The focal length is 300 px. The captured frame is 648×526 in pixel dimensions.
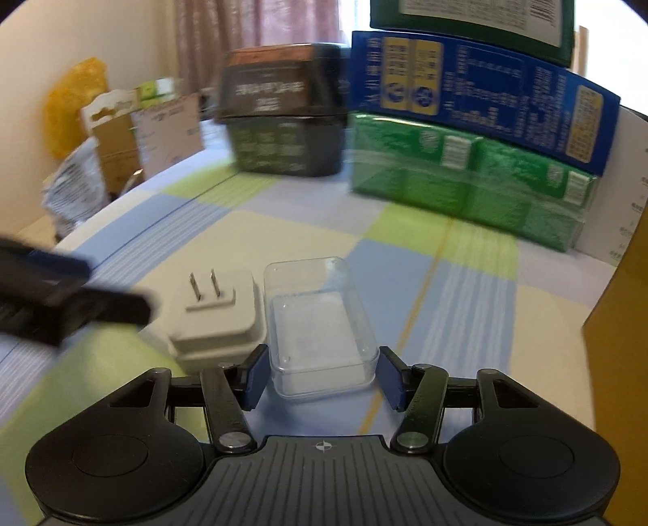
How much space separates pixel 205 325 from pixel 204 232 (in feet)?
0.579

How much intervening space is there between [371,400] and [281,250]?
14.9cm

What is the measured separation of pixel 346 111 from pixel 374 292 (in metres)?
0.215

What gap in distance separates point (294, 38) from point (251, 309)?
138.8cm

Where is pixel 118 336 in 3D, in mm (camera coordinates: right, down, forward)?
(-148, 41, 180)

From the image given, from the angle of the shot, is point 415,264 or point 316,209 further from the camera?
point 316,209

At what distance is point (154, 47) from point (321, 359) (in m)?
2.011

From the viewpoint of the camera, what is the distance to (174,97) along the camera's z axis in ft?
3.182

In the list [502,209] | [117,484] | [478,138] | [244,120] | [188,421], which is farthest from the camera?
[244,120]

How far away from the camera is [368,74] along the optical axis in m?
0.239

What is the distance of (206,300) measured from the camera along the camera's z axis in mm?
132

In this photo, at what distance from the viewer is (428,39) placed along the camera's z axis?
0.629 ft

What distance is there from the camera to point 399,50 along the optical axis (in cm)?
21.1

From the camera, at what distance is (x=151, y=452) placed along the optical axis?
47 millimetres

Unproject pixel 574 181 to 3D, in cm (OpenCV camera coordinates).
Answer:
(23.3, -9.2, 19.7)

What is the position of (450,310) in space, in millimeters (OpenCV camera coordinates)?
(88, 21, 196)

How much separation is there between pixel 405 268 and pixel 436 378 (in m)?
0.152

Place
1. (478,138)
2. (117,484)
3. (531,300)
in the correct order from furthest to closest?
1. (478,138)
2. (531,300)
3. (117,484)

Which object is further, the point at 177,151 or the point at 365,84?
the point at 177,151

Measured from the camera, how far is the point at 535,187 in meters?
0.221

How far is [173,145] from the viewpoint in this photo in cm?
95.2

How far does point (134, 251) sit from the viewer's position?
0.836 feet

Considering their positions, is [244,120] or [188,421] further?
[244,120]
